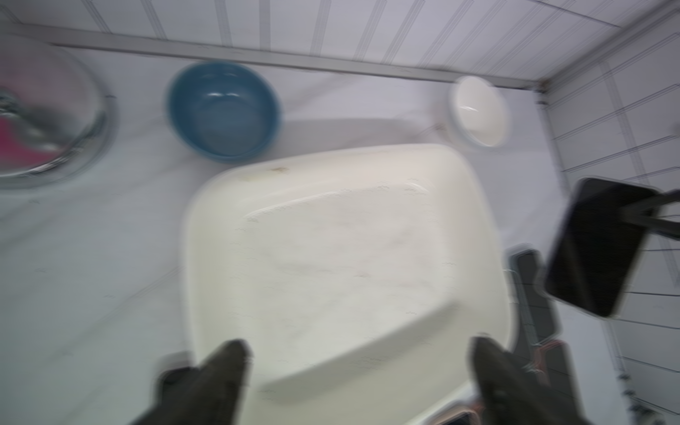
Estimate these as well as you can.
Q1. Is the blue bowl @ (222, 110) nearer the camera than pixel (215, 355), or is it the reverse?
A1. pixel (215, 355)

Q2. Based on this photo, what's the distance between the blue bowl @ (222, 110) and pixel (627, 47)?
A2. 769 mm

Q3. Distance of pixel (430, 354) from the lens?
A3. 331 mm

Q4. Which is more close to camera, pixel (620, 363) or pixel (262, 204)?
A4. pixel (262, 204)

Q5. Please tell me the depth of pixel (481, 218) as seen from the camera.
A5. 336 mm

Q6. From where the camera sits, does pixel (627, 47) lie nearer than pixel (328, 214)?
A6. no

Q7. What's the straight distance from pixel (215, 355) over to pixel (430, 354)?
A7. 328 mm

